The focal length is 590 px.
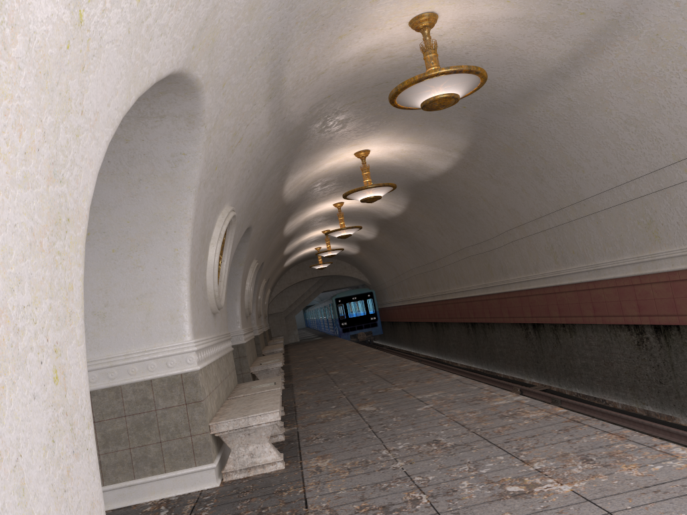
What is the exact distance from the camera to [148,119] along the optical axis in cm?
418

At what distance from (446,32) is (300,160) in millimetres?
3583

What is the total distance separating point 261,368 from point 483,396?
5.35m

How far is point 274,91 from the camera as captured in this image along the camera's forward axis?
18.7ft

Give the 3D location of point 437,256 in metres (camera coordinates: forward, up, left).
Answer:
(17.02, 0.03, -2.68)

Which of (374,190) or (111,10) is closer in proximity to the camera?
(111,10)

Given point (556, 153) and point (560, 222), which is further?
point (560, 222)

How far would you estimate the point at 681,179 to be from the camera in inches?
265

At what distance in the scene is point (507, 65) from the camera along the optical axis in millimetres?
7144

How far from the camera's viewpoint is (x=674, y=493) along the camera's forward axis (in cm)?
308

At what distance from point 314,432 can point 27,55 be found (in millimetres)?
5299

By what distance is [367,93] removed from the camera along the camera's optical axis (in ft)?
25.8

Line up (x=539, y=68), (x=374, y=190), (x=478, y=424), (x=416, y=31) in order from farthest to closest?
(x=374, y=190)
(x=539, y=68)
(x=416, y=31)
(x=478, y=424)

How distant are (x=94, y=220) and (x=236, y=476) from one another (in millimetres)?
2437

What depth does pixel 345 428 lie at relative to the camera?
6336mm

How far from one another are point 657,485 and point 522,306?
9.09m

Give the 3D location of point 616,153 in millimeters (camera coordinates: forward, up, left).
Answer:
(7473, 1310, -3434)

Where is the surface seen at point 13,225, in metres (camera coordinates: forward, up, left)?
(1.78, 0.10, 0.99)

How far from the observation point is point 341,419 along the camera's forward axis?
22.7ft

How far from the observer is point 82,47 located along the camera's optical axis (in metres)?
2.15

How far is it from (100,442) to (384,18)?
15.2ft

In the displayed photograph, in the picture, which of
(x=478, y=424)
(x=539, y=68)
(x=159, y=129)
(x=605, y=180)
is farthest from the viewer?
(x=605, y=180)
